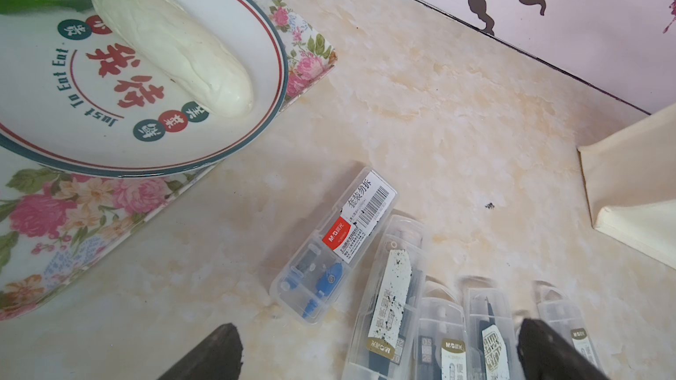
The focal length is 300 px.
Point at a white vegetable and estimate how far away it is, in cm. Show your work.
Location: (137, 8)
Opposite edges: (155, 65), (195, 21)
Size in pixels = √((195 - 155)² + (65 - 21)²) = 59 px
Physical size ≈ 3.9 cm
Distance from the camera = focal length × physical size / size in pixels = 300 × 3.9 / 59 = 19.8 cm
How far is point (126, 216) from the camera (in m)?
0.191
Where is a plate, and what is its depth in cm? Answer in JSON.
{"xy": [54, 89], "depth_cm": 19.6}
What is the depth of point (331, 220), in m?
0.231
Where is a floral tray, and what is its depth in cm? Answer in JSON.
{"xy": [36, 221], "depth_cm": 17.3}
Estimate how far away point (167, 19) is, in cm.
20.0
